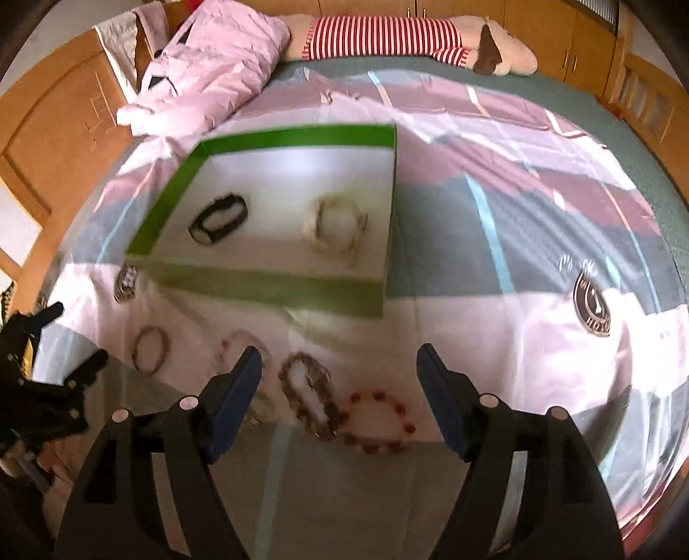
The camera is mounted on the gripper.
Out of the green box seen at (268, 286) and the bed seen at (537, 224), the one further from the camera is the bed.
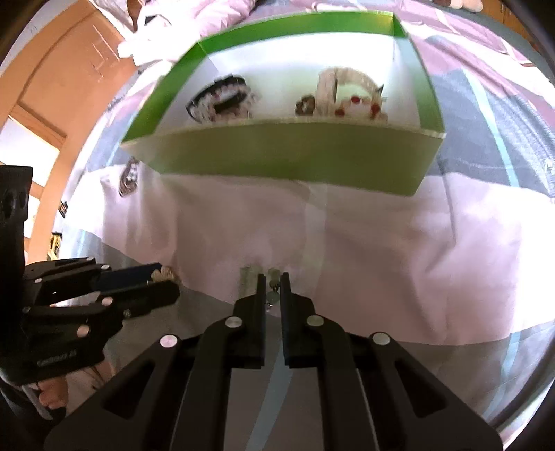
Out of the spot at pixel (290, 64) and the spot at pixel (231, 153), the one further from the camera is the spot at pixel (290, 64).
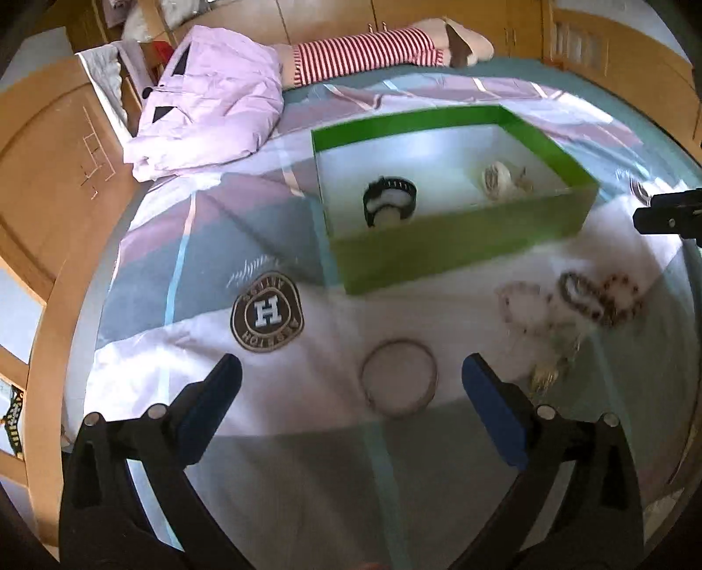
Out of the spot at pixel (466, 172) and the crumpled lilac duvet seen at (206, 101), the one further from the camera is the crumpled lilac duvet seen at (206, 101).
